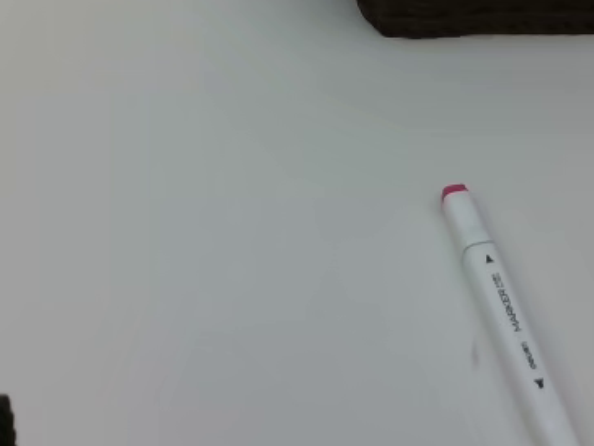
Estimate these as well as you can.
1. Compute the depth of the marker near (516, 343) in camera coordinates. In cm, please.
40.7 centimetres
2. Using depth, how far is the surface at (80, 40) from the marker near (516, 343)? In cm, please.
29.5 centimetres
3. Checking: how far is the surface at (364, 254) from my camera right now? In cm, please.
45.4 centimetres
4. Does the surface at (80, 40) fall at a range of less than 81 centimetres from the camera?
yes
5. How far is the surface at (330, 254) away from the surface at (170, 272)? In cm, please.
7.3 centimetres
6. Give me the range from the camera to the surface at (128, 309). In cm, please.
43.7 centimetres
